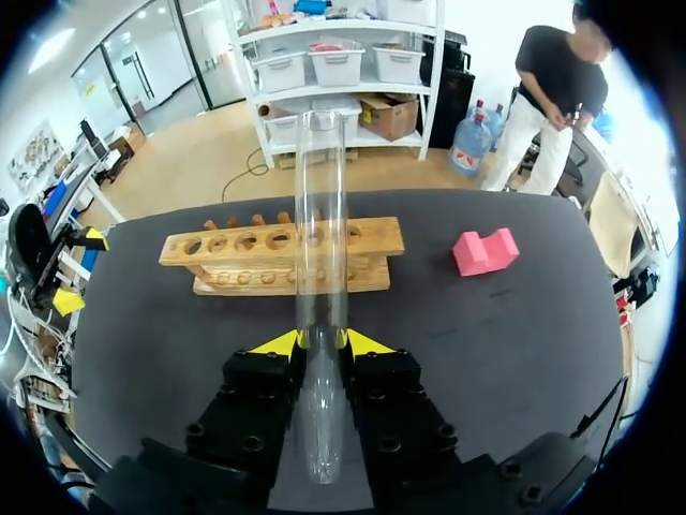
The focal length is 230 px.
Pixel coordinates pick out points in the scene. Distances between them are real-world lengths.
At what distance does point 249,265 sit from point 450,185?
1.520 metres

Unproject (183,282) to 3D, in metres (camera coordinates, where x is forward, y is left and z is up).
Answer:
(0.269, 0.204, -0.047)

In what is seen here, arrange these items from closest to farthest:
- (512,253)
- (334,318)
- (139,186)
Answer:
(334,318), (512,253), (139,186)

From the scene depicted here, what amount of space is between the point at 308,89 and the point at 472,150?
113.8cm

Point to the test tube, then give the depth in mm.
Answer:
[321,215], 97 mm

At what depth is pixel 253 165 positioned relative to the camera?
1.634m

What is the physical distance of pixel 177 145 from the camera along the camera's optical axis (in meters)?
2.094

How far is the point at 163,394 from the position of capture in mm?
185

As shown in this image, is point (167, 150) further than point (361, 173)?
Yes

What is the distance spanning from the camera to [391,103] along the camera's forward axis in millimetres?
1199

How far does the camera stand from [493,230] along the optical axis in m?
0.279

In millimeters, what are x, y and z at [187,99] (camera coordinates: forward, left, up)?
(3021, 2754, 2921)

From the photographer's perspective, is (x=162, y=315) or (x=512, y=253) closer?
(x=512, y=253)

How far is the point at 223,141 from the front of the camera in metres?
1.934

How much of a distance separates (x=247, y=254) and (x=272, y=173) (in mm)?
1524

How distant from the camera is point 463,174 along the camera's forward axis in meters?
1.404

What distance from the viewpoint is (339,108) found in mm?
1243

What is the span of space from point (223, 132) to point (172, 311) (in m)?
2.442
